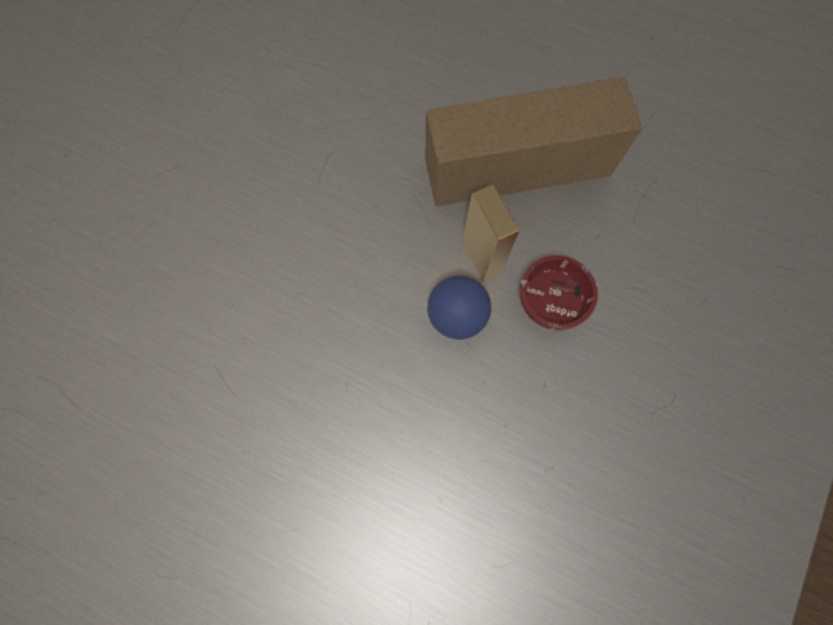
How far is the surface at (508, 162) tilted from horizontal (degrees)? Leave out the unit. 90
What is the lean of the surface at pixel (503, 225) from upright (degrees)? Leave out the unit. 90
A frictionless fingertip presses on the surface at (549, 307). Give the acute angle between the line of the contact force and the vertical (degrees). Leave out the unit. 0
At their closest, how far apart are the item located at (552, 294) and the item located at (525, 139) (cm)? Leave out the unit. 5.9
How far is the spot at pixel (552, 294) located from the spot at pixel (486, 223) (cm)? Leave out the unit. 9.1
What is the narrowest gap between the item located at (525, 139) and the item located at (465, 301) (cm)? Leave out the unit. 6.4
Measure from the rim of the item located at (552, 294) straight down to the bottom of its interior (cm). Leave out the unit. 1.4
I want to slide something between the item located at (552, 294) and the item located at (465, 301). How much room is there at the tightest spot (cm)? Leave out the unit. 2.2
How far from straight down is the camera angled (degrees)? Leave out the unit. 15
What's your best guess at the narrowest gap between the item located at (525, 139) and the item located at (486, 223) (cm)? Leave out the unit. 2.9
